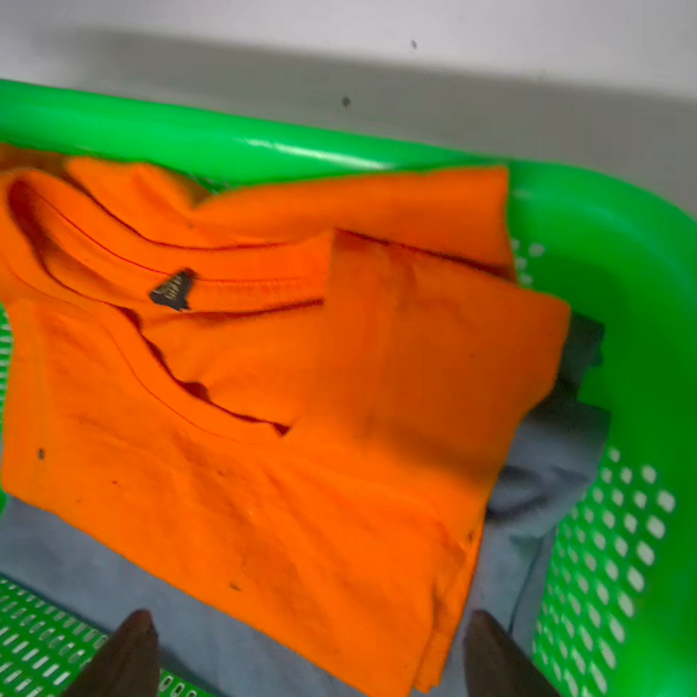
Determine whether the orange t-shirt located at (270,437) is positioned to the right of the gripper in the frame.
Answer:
No
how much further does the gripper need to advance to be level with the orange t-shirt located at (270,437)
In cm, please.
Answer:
9 cm
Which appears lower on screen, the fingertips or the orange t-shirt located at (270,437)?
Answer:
The fingertips
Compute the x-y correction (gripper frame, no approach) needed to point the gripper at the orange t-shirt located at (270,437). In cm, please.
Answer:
Left 1 cm and down 2 cm
